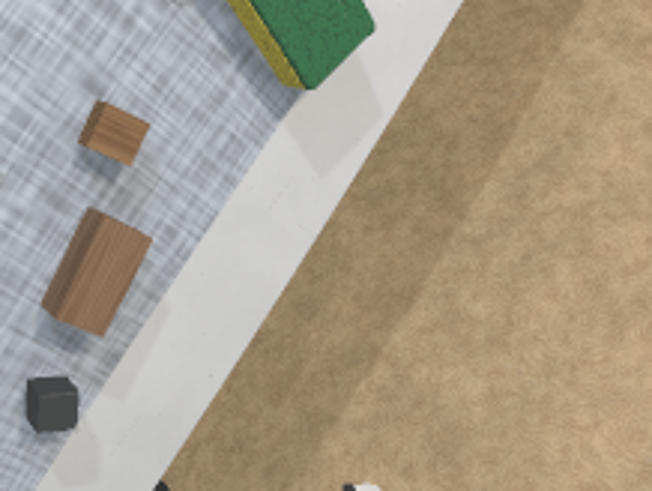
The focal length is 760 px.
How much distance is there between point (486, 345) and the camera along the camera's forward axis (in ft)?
2.413

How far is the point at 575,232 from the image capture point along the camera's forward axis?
0.737m

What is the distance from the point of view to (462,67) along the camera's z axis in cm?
94.9

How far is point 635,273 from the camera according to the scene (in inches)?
26.59

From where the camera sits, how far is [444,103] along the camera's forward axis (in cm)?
93.7

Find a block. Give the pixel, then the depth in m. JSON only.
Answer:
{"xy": [97, 273], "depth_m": 0.410}
